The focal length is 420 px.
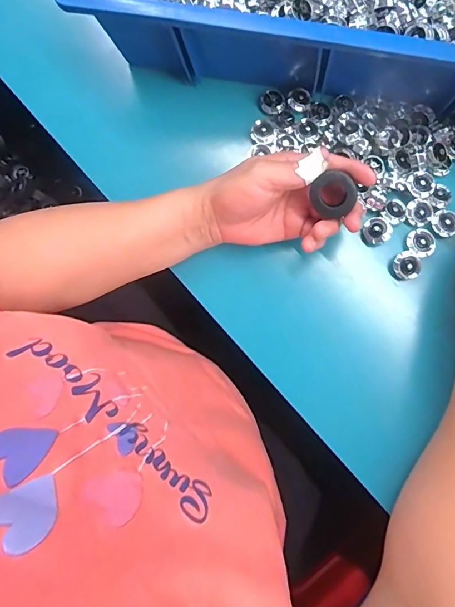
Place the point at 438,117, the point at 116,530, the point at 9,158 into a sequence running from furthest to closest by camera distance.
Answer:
the point at 9,158 > the point at 438,117 > the point at 116,530

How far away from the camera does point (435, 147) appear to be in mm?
347

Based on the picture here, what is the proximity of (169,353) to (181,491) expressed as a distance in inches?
6.04

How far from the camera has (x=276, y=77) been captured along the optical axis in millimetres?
376

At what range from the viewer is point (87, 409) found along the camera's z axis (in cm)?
28.1

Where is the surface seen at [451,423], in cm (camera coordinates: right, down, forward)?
(17.2, 8.4, 32.8)

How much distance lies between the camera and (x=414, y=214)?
1.197ft

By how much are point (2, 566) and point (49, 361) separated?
0.106 metres

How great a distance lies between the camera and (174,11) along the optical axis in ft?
0.952

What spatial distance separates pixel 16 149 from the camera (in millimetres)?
675

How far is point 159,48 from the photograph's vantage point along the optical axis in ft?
1.310

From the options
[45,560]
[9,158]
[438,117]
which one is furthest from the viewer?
[9,158]

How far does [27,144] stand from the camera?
676mm

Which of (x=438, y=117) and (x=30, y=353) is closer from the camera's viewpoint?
(x=30, y=353)

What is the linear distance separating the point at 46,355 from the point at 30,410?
4.1 cm

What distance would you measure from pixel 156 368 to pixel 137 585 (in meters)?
0.160

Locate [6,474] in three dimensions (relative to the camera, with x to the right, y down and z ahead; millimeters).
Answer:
(-97, 70, 234)

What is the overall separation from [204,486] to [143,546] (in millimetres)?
53

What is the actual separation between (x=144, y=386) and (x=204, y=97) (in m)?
0.292

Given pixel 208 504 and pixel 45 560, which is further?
pixel 208 504

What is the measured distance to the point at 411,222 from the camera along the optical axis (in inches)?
14.50

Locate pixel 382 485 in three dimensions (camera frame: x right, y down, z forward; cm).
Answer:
(12.7, 13.4, 36.3)

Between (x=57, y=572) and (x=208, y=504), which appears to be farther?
(x=208, y=504)
